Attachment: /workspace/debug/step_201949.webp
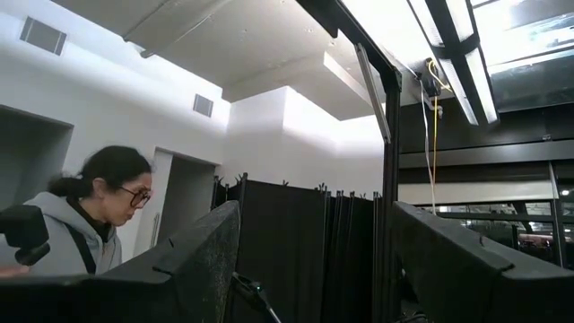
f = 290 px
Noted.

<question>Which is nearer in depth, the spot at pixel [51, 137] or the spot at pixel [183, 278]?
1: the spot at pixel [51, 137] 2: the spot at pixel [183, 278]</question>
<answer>2: the spot at pixel [183, 278]</answer>
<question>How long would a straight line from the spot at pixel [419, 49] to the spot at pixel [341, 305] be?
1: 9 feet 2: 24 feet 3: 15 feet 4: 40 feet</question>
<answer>1: 9 feet</answer>
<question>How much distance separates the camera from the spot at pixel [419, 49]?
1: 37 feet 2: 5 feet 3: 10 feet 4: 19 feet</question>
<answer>3: 10 feet</answer>
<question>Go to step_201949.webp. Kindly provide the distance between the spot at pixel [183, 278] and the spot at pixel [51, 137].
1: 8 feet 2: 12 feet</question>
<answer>2: 12 feet</answer>
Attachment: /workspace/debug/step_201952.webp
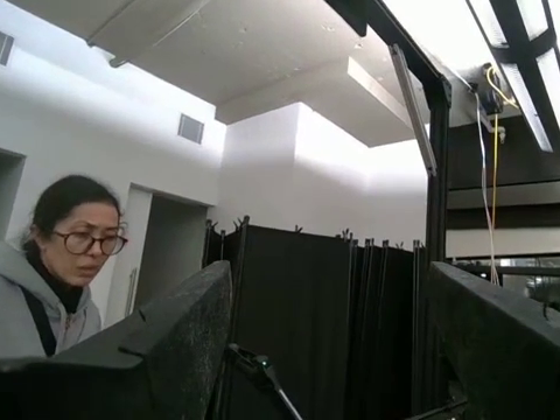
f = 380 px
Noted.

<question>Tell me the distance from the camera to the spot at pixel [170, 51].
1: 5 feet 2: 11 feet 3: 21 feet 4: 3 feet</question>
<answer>2: 11 feet</answer>
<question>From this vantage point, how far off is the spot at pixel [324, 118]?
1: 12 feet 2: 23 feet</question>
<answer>1: 12 feet</answer>
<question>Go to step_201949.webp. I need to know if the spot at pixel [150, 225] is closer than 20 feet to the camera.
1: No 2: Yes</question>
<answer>2: Yes</answer>
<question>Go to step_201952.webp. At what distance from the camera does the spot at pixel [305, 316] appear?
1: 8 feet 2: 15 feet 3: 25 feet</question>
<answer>1: 8 feet</answer>
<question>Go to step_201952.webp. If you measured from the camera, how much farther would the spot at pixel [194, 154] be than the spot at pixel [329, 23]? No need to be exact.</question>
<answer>3 feet</answer>
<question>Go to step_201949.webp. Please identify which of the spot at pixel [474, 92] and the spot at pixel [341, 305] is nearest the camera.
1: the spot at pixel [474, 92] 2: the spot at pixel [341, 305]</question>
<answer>1: the spot at pixel [474, 92]</answer>
